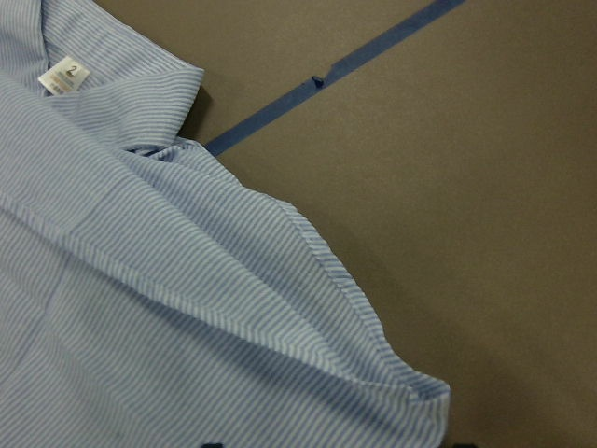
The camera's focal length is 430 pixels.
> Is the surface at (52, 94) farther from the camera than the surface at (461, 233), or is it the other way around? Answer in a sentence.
Between the surface at (52, 94) and the surface at (461, 233), the greater distance from the camera belongs to the surface at (52, 94).
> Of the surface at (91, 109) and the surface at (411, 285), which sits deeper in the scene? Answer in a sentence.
Of the surface at (91, 109) and the surface at (411, 285), the one with the larger depth is the surface at (91, 109).
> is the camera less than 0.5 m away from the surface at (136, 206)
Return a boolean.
True
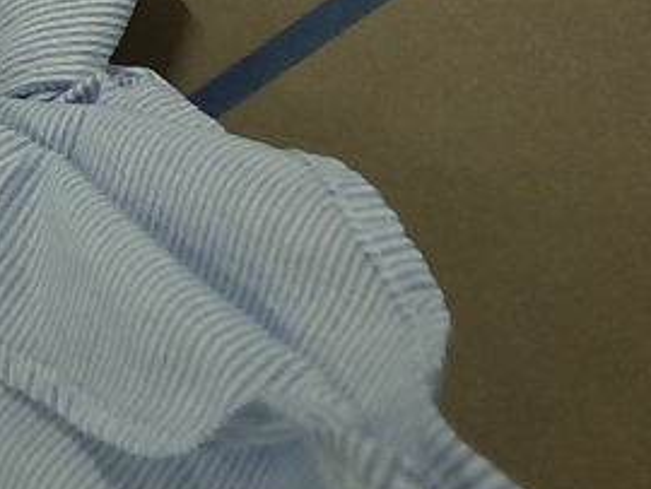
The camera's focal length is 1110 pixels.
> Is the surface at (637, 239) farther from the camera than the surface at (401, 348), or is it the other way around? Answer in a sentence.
Between the surface at (637, 239) and the surface at (401, 348), the greater distance from the camera belongs to the surface at (637, 239).
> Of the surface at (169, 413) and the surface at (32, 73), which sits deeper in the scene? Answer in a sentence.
Of the surface at (169, 413) and the surface at (32, 73), the one with the larger depth is the surface at (32, 73).
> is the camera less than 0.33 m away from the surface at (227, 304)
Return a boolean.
True
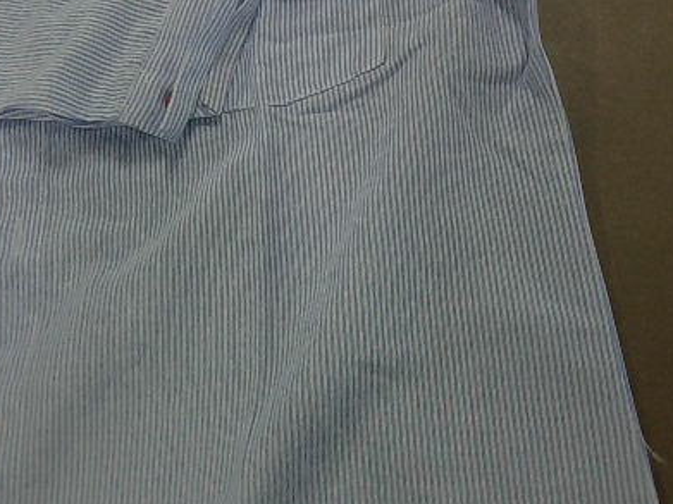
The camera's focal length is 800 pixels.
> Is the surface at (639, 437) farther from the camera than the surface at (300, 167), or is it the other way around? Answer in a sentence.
Between the surface at (639, 437) and the surface at (300, 167), the greater distance from the camera belongs to the surface at (300, 167).
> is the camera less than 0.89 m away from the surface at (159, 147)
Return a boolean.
True
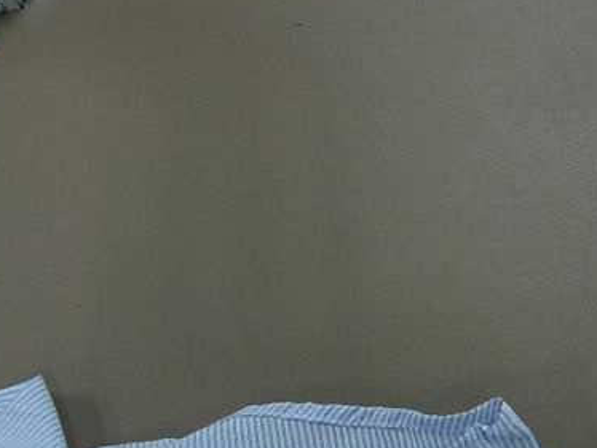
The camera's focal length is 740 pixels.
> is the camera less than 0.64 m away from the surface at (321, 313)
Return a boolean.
True
